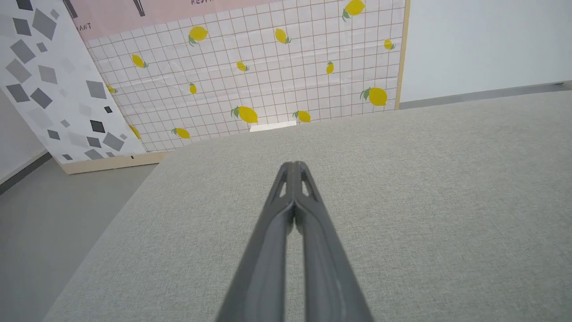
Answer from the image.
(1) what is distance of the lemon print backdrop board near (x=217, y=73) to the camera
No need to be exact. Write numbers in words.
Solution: nine hundred fifteen millimetres
